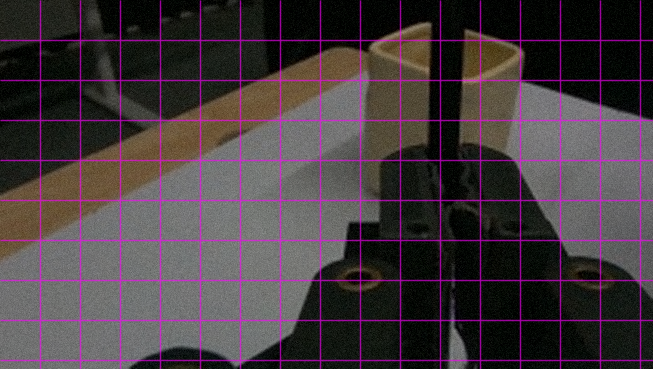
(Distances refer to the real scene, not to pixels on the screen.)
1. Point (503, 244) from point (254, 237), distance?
Estimated: 11.9 in.
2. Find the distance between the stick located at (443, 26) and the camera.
It's roughly 3.8 in from the lens.
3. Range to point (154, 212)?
Estimated at 15.3 in.
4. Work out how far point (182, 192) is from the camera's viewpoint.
16.1 in or so.
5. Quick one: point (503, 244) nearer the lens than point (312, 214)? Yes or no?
yes
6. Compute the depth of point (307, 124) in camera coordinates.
Depth: 19.4 in.
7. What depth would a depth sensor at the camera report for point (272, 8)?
Point (272, 8) sits about 61.2 in away.
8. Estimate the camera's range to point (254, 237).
It's 14.5 in away.
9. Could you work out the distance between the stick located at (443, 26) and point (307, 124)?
About 15.6 in.
